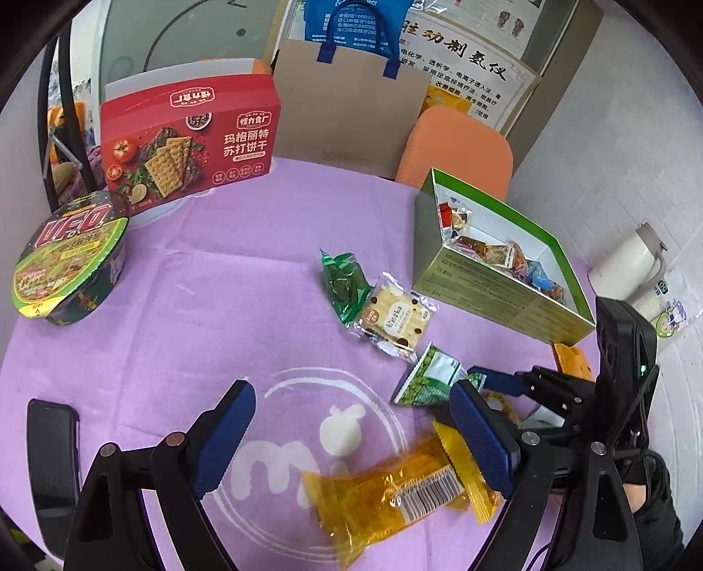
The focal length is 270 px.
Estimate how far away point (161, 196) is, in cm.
25.3
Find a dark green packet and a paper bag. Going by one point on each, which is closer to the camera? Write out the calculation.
Dark green packet: at (345, 281), depth ≈ 23.3 cm
Paper bag: at (352, 114), depth ≈ 60.7 cm
Compare the depths: 23.3 < 60.7
Closer to the camera: dark green packet
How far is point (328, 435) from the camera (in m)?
0.182
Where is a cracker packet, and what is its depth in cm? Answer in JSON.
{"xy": [398, 314], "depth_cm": 24.8}
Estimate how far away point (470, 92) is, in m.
0.698
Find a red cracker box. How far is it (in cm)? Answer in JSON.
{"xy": [189, 136], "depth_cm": 22.3}
